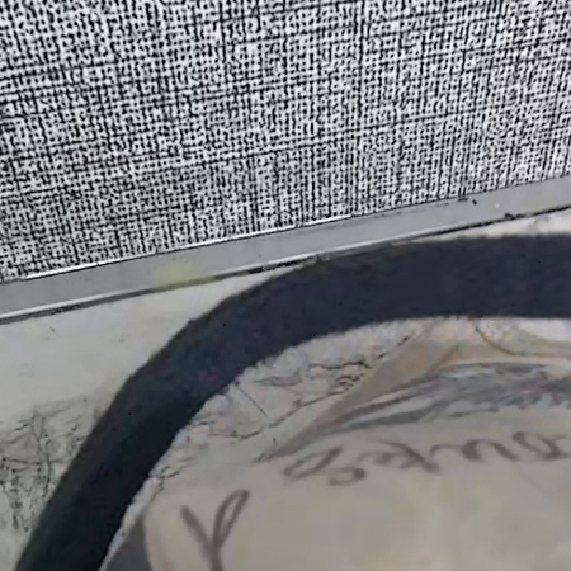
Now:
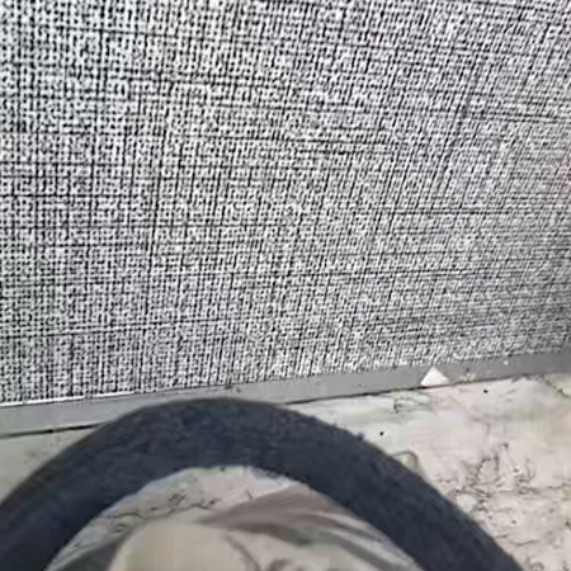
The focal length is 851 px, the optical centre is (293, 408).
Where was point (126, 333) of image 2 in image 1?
[337, 143]
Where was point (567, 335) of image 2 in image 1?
out of view
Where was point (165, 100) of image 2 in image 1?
out of view
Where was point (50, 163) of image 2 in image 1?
out of view
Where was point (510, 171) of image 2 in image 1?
out of view
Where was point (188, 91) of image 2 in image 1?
out of view
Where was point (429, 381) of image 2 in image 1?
out of view
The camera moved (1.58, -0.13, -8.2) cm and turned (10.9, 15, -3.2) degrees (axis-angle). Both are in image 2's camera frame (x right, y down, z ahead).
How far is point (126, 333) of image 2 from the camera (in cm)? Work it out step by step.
Match in image 1: (337, 143)
Lens distortion: small, but non-square pixels can throw off triangulation
Estimated depth ≈ 54.2 cm
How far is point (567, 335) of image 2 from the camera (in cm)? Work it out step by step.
Match in image 1: out of view, so can't triangulate
Estimated depth ≈ 73.1 cm
